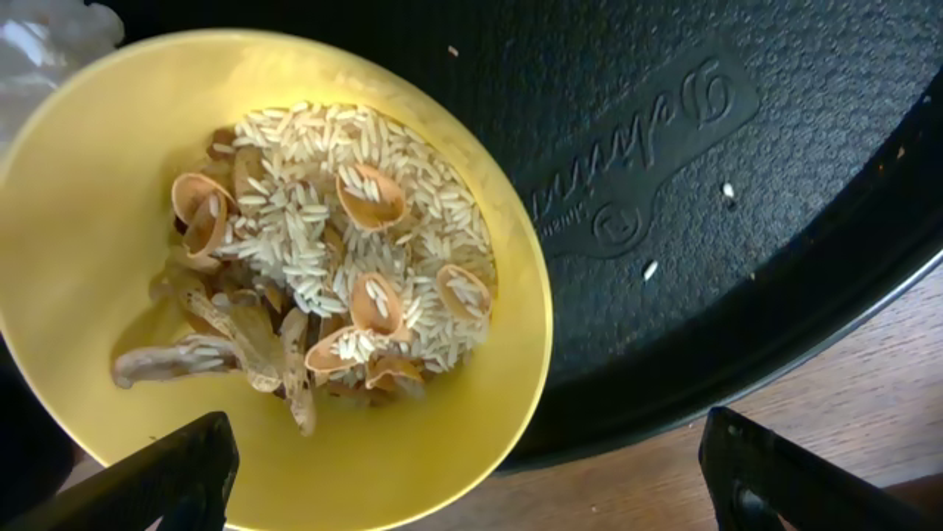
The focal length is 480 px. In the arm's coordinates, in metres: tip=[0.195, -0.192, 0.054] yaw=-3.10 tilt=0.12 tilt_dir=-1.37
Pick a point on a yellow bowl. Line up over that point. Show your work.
Yellow bowl: at (74, 221)
Going straight down, the gripper lands at: (472, 340)
Offset right in the picture ≈ -0.092 m
Offset up in the picture ≈ 0.037 m
Picture right, in the arm's axes = (cos(yaw), sin(yaw)) = (cos(-3.10), sin(-3.10)) = (-0.999, -0.042)
Picture up, in the arm's axes = (-sin(yaw), cos(yaw)) = (0.042, -0.999)
Move = offset right * picture right + offset up * picture up = -0.092 * (-0.999, -0.042) + 0.037 * (0.042, -0.999) = (0.093, -0.033) m
Goal = tip + move = (0.195, -0.192) + (0.093, -0.033) = (0.288, -0.225) m
Length of the move = sqrt(0.093^2 + (-0.033)^2) = 0.099 m
Lined up before moving (within 0.02 m)? 0.099 >= 0.02, so no
